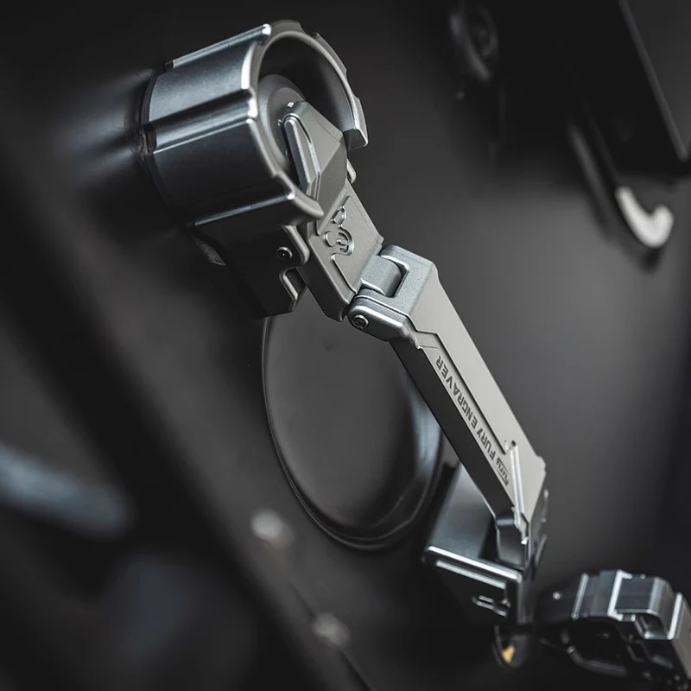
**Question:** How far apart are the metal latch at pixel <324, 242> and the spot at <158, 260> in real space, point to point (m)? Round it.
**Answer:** approx 0.04m

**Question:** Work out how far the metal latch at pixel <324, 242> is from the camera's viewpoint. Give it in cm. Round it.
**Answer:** Approximately 30cm.

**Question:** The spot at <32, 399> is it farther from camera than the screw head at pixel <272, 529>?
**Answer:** no

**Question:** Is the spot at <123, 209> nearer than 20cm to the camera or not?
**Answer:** no

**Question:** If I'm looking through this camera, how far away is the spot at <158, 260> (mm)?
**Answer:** Looks like 289mm.

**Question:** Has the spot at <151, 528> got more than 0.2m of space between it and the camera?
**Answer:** yes

